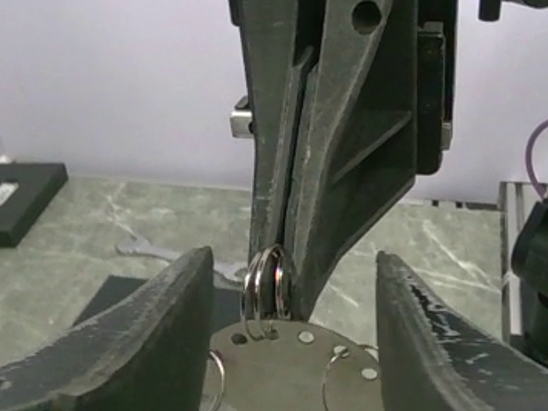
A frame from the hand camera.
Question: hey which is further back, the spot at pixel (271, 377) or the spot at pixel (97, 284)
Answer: spot at pixel (97, 284)

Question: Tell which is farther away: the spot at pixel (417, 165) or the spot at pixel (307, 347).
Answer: spot at pixel (417, 165)

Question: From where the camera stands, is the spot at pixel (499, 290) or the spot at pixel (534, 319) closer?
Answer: spot at pixel (534, 319)

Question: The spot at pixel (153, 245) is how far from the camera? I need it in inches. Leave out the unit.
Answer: 30.3

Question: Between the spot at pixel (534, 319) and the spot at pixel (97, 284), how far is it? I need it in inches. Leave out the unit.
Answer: 17.3

